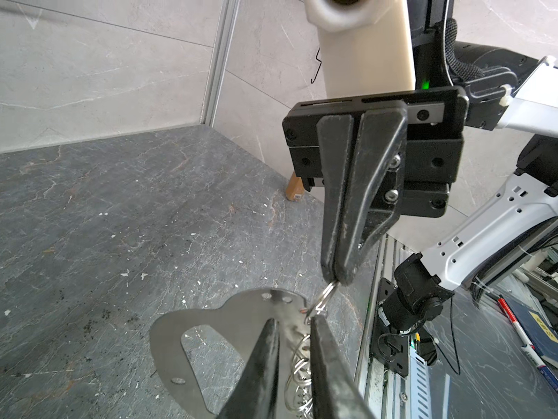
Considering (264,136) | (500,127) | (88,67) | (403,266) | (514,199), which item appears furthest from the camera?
(264,136)

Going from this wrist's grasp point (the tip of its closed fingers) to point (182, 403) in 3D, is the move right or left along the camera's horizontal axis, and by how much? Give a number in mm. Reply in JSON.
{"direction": "left", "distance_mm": 115}

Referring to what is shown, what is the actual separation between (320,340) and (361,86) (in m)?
0.121

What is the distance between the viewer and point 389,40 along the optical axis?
0.335 ft

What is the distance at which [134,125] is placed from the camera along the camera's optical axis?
26.25 inches

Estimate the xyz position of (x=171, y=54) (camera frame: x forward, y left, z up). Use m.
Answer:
(0.645, 0.291, 0.395)

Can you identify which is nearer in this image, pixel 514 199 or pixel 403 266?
pixel 514 199

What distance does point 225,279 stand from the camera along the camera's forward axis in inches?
16.61

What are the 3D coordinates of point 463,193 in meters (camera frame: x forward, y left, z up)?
(0.600, -0.505, 0.041)

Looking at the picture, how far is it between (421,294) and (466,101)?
0.364m

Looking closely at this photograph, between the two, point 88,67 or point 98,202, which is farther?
point 88,67

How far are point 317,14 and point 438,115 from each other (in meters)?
0.080

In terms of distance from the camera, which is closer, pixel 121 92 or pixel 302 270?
pixel 302 270

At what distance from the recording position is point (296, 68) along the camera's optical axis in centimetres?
69.1

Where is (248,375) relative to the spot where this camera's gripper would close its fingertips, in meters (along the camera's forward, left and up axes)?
(-0.028, 0.015, 0.004)

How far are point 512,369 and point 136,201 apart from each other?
86.9 centimetres

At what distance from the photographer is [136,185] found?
51.1 cm

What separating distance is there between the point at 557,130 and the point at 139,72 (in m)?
0.788

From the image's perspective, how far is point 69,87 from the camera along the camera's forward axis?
0.506 m

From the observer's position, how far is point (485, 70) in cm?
17.1

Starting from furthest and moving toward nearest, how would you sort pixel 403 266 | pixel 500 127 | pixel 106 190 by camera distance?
pixel 106 190 → pixel 403 266 → pixel 500 127

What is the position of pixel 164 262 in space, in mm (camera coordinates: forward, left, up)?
(405, 186, -81)

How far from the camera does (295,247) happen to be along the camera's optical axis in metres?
0.545

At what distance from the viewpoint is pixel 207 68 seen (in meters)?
0.774

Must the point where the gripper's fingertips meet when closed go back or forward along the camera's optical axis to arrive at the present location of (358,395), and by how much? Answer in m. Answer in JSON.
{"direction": "back", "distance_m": 0.034}

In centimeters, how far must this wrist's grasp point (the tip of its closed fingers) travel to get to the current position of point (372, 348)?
40.2

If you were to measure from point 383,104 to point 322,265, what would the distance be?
8.2 centimetres
